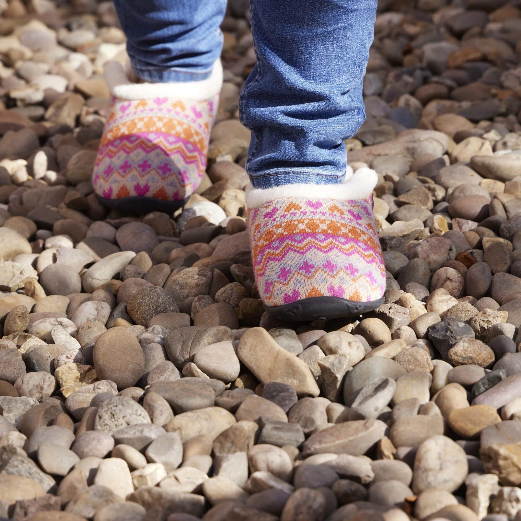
In the comparison between the patterned knit upper seen at 315,250 and the flat stone seen at 345,438, the closer to the camera is the flat stone.
Physically, the tan stone seen at 277,363 is about 65 millimetres in length.
The dark gray stone seen at 448,334 measures 28 millimetres across.
The longest visible dimension of the flat stone seen at 345,438 is 52 millimetres.
A grasp on the knit slipper seen at 154,141 requires a jaw opening of about 104 millimetres.
